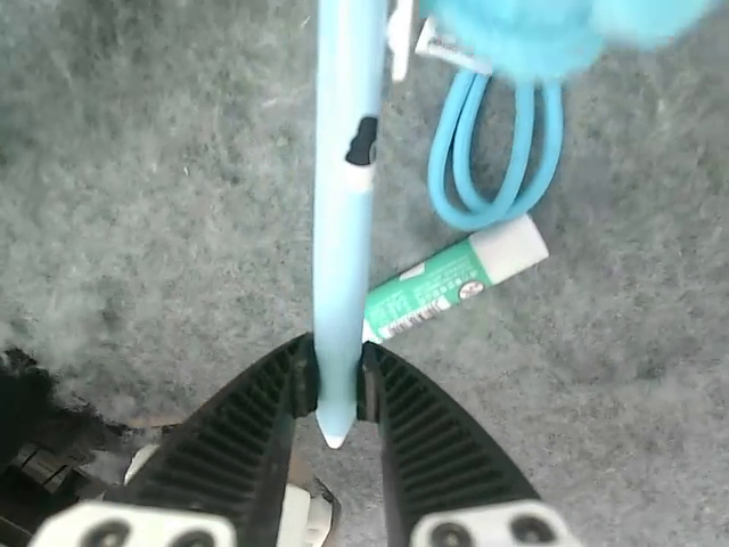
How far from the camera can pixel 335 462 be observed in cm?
24.4

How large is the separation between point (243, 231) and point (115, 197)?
0.047 meters

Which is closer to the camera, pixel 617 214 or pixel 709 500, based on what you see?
pixel 617 214

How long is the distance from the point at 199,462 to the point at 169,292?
0.135 m

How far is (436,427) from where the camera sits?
3.91 inches

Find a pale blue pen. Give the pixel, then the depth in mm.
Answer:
(343,171), 97 mm

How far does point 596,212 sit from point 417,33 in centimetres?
9.0

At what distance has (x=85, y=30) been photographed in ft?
0.533

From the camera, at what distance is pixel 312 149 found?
17.9 cm

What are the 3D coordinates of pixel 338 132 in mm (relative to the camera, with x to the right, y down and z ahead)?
(-7, -26, 94)

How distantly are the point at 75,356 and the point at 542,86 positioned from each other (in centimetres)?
21.3

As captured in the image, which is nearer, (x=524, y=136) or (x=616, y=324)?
(x=524, y=136)

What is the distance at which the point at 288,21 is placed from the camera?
16.1 centimetres

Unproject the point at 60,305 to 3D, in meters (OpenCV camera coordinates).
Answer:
(-0.128, 0.013, 0.210)

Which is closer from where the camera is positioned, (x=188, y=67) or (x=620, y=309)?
(x=188, y=67)

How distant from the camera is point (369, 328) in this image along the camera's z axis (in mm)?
190

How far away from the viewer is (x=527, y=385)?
223 millimetres

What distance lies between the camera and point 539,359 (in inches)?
8.54
